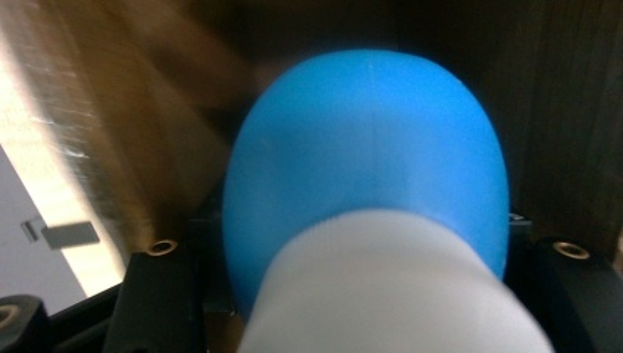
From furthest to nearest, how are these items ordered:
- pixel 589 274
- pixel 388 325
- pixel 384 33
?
1. pixel 384 33
2. pixel 589 274
3. pixel 388 325

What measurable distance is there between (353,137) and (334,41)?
146 mm

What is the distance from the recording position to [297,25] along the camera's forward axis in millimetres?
197

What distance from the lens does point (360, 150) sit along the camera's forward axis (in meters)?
0.077

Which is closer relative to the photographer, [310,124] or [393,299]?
[393,299]

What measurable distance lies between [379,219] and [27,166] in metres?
0.294

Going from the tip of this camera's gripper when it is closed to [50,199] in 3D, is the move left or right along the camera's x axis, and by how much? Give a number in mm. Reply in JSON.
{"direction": "left", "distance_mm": 222}

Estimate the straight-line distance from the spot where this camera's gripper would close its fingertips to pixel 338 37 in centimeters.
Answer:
12.9

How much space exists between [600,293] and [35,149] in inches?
12.62

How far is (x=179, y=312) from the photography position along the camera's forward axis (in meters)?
0.063

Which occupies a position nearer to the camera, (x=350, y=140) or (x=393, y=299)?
(x=393, y=299)

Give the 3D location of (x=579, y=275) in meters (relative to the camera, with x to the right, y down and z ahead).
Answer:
(0.059, 0.022, 0.070)

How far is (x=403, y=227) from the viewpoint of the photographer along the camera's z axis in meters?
0.068

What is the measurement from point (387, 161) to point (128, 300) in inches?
2.53

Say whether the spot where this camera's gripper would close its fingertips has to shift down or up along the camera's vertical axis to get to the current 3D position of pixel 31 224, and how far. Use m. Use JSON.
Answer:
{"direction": "down", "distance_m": 0.038}

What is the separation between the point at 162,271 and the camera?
7.5cm

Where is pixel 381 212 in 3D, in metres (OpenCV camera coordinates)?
(0.016, 0.008, 0.074)

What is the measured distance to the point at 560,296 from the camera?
0.068 meters

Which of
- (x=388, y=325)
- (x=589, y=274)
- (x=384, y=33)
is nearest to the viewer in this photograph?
(x=388, y=325)

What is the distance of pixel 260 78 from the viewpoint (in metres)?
0.208

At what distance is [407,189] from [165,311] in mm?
59

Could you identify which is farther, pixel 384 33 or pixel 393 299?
pixel 384 33

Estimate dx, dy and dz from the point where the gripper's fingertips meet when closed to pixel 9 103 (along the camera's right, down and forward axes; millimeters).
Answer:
(-222, -59, 109)

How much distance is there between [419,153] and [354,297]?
1.57 inches

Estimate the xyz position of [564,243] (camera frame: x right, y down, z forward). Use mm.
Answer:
(64, 17, 80)

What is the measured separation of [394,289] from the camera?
2.10 inches

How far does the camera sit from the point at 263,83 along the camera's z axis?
20.9cm
